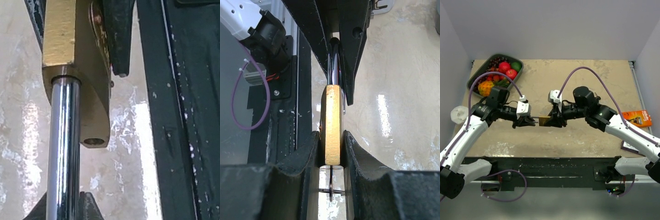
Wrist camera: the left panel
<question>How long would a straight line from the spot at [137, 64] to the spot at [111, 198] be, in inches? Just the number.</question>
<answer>6.9</answer>
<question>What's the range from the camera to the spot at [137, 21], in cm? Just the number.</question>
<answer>45.6</answer>
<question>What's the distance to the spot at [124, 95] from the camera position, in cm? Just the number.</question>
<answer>40.8</answer>
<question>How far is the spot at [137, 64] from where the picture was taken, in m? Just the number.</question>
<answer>0.427</answer>
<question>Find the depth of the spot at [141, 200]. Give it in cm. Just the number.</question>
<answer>35.5</answer>
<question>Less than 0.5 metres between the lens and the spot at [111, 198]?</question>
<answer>yep</answer>
